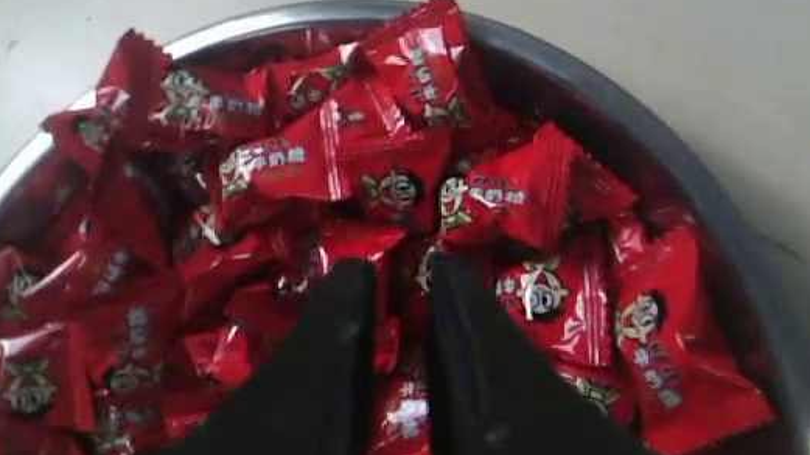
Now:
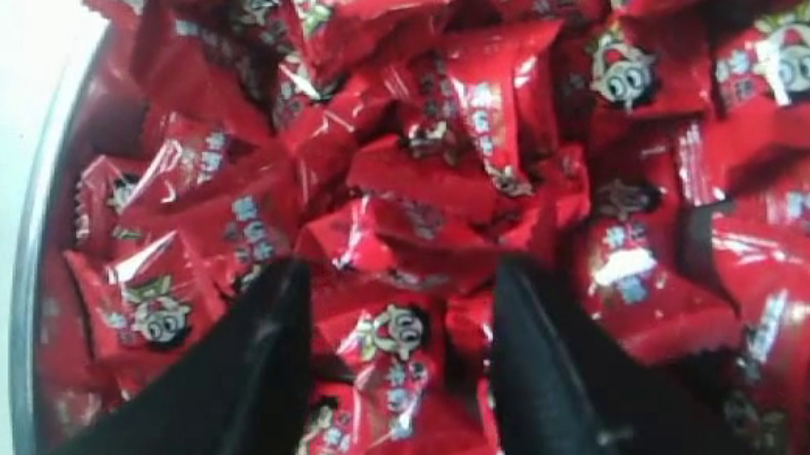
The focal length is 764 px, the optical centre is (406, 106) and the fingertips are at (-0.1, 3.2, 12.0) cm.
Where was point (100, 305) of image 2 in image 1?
out of view
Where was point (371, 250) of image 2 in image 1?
[229, 366]
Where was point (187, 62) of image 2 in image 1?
[126, 197]
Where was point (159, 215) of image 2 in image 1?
[57, 306]
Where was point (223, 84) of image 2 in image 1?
[146, 218]
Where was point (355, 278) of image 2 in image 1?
[211, 386]
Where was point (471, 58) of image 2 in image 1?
[338, 240]
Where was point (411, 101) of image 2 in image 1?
[286, 261]
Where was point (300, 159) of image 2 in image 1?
[190, 287]
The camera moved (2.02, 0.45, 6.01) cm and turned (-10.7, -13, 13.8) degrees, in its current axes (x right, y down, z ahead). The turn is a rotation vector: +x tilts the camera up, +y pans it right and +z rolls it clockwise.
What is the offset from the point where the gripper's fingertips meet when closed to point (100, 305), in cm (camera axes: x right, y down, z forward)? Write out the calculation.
In image 1: out of view, so can't triangulate
Estimated depth ≈ 17.3 cm
Right of the camera = (x - centre x) × depth / focal length = (100 - 406) × 17.3 / 764 = -6.9 cm
Down from the camera = (y - centre y) × depth / focal length = (305 - 106) × 17.3 / 764 = 4.5 cm
From the fingertips = (right, down, depth) - fingertips = (-6.9, 4.5, 17.3) - (-0.1, 3.2, 12.0) = (-6.8, 1.3, 5.3) cm
Is that point where the fingertips would close? no
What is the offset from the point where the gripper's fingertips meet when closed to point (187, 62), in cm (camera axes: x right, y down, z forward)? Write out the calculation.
In image 1: (126, 197)
Lens distortion: small
Without the rotation = (126, 197) rotated by (10.7, 13, -13.8) degrees = (322, 94)
Parallax in x = 322 - 187 = 135 px
Pixels from centre = 322 - 406 = -84 px
Depth = (focal length × move right - pixels from centre × move ahead) / parallax = (764 × 2.02 - (-84) × 6.01) / 135 = (1543.28 - (-504.84)) / 135 = 2048.12 / 135 = 15.2 cm
Right of the camera = (x - centre x) × depth / focal length = (187 - 406) × 15.2 / 764 = -4.4 cm
Down from the camera = (y - centre y) × depth / focal length = (62 - 106) × 15.2 / 764 = -0.9 cm
From the fingertips = (right, down, depth) - fingertips = (-4.4, -0.9, 15.2) - (-0.1, 3.2, 12.0) = (-4.3, -4.1, 3.2) cm
Is that point where the fingertips would close? no
